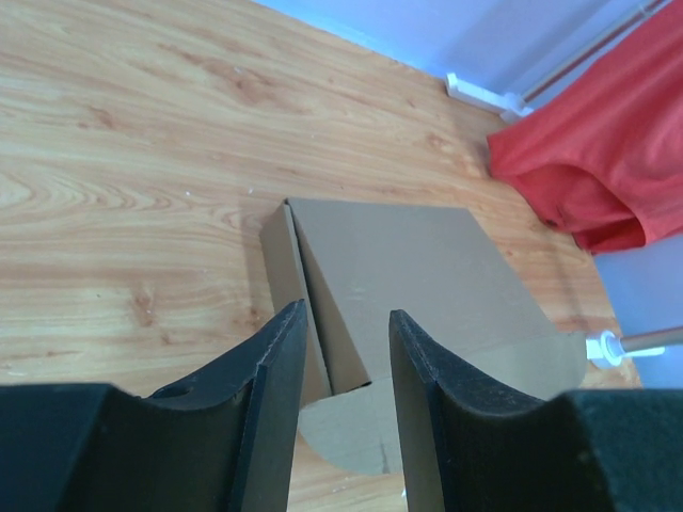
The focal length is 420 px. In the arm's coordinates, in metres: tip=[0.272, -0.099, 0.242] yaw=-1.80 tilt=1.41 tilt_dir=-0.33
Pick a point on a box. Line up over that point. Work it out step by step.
Box: at (361, 260)
Where the gripper would land: (191, 405)
Error right in the picture ≈ 0.104 m
Error up in the picture ≈ 0.126 m
Picture right, in the arm's axes = (cos(yaw), sin(yaw)) = (cos(-1.80), sin(-1.80)) = (-0.227, -0.974)
Picture up, in the arm's axes = (-sin(yaw), cos(yaw)) = (0.974, -0.227)
Move = error right · picture right + error up · picture up = 0.104 · (-0.227, -0.974) + 0.126 · (0.974, -0.227) = (0.099, -0.130) m
New position = tip + move = (0.272, -0.099) + (0.099, -0.130) = (0.371, -0.229) m
Length of the move = √(0.099² + (-0.130)²) = 0.163 m
Already lined up (within 0.02 m)? 0.163 ≥ 0.02, so no
